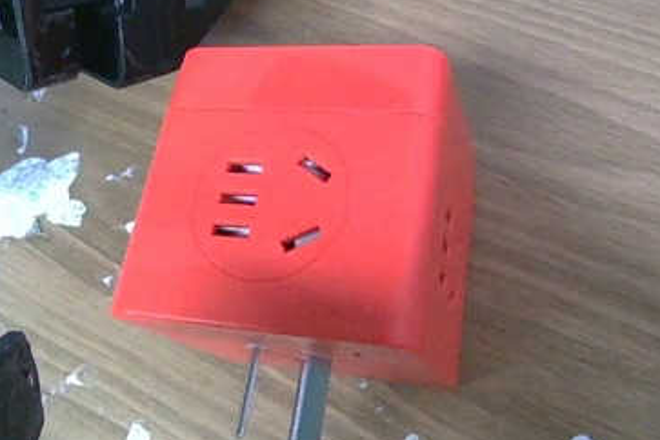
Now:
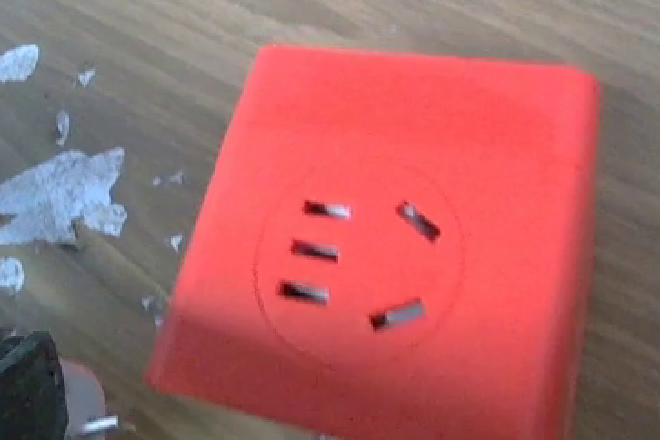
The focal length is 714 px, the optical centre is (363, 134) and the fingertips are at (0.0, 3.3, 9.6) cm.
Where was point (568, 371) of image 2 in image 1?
[441, 278]
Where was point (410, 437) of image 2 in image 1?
[314, 322]
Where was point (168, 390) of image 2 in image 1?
[128, 317]
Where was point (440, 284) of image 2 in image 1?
[332, 213]
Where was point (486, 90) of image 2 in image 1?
[362, 67]
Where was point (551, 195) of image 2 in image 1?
[412, 141]
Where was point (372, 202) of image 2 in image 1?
[280, 159]
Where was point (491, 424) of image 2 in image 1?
[374, 307]
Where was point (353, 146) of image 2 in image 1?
[263, 119]
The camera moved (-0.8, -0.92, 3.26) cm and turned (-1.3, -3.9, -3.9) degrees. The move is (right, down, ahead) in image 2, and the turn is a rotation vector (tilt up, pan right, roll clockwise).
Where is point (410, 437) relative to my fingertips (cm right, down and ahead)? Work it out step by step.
In image 1: (314, 322)
Lens distortion: small
With the camera's turn undone = (314, 322) rotated by (1.3, 3.9, 3.9) degrees = (351, 302)
Parallax in y = 302 - 437 = -135 px
Pixels from centre = 302 - 134 = 168 px
Depth = (focal length * move down - pixels from centre * move ahead) / parallax = (714 * (-0.92) - 168 * 3.26) / (-135) = (-656.88 - 547.68) / (-135) = -1204.56 / (-135) = 8.9 cm
Right of the camera = (x - centre x) * depth / focal length = (410 - 363) * 8.9 / 714 = 0.6 cm
Down from the camera = (y - centre y) * depth / focal length = (437 - 134) * 8.9 / 714 = 3.8 cm
From the fingertips = (right, down, depth) - fingertips = (0.6, 3.8, 8.9) - (0.0, 3.3, 9.6) = (0.6, 0.5, -0.7) cm
Between the fingers? yes
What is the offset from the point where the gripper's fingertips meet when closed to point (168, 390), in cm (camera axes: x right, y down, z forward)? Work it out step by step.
In image 1: (128, 317)
Lens distortion: small
With the camera's turn undone = (128, 317) rotated by (1.3, 3.9, 3.9) degrees = (171, 282)
Parallax in y = 282 - 390 = -108 px
Pixels from centre = 282 - 134 = 148 px
Depth = (focal length * move down - pixels from centre * move ahead) / parallax = (714 * (-0.92) - 148 * 3.26) / (-108) = (-656.88 - 482.48) / (-108) = -1139.36 / (-108) = 10.5 cm
Right of the camera = (x - centre x) * depth / focal length = (168 - 363) * 10.5 / 714 = -2.9 cm
Down from the camera = (y - centre y) * depth / focal length = (390 - 134) * 10.5 / 714 = 3.8 cm
From the fingertips = (right, down, depth) - fingertips = (-2.9, 3.8, 10.5) - (0.0, 3.3, 9.6) = (-2.9, 0.5, 0.9) cm
Between the fingers? maybe
